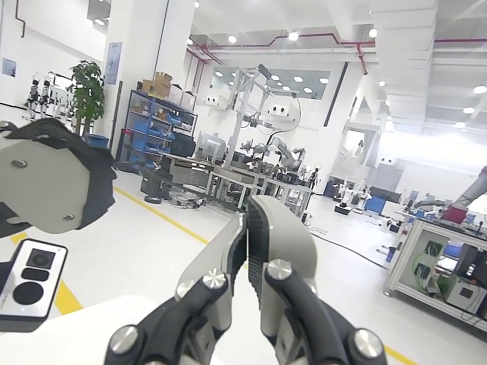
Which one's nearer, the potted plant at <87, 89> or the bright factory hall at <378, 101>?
the potted plant

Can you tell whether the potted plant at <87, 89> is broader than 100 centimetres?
nope

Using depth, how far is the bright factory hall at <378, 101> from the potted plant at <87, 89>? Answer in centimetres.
approx. 695.2 centimetres

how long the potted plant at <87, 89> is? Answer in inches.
approx. 47.7 inches

